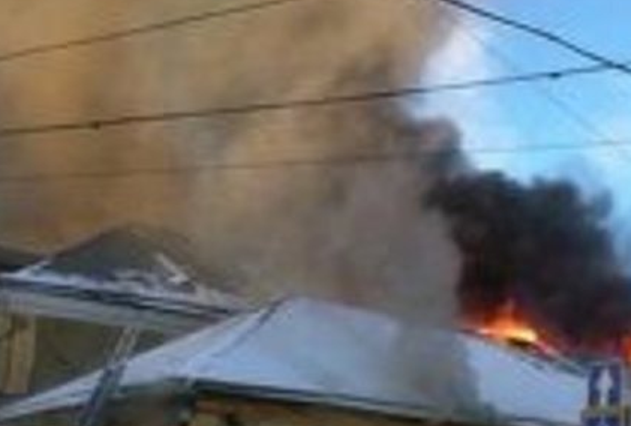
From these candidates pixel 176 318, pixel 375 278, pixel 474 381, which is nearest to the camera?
pixel 474 381

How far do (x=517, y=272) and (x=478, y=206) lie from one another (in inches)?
60.0

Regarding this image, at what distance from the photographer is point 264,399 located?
72.4 ft

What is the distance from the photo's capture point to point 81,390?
24.3 metres

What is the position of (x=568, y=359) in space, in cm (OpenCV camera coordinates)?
(383, 221, 2939)

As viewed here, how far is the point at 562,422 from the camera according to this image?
2497 centimetres

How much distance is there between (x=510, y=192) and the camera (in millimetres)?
33633

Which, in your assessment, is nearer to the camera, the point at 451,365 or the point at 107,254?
the point at 451,365

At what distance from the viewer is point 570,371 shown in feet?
90.8

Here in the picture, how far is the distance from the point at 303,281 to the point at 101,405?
873 cm

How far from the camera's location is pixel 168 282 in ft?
121

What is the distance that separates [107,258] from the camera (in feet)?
122

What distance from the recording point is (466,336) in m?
27.2

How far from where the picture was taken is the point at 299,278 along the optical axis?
101 feet

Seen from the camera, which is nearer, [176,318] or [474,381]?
[474,381]

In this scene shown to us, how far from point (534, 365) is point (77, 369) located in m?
10.3

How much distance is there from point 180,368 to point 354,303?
7258mm

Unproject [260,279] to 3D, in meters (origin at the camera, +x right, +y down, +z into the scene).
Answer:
(-0.93, 1.12, 32.78)

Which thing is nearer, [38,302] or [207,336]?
[207,336]

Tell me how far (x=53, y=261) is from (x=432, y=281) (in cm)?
886

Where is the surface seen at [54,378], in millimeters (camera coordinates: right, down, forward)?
(-4570, 2904, 34332)

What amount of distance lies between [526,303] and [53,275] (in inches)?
341

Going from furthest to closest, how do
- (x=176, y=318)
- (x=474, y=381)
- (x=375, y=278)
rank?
1. (x=176, y=318)
2. (x=375, y=278)
3. (x=474, y=381)
